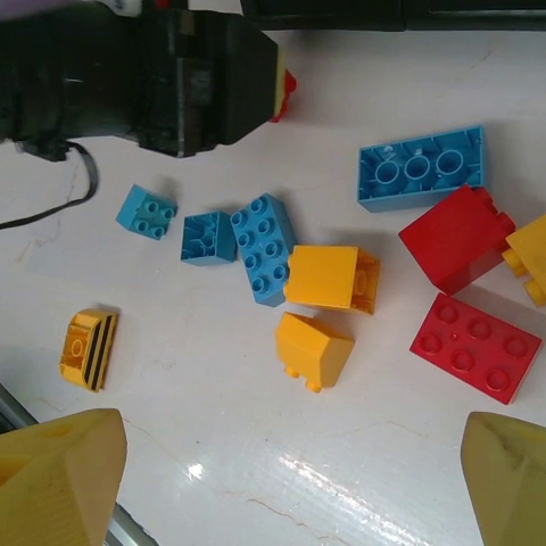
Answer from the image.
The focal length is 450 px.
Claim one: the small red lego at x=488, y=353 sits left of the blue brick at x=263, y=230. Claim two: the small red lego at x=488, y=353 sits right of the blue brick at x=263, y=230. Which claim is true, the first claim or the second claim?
the second claim
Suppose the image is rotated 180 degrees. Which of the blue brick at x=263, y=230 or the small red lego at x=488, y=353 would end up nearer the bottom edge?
the blue brick
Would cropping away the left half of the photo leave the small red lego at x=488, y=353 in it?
yes
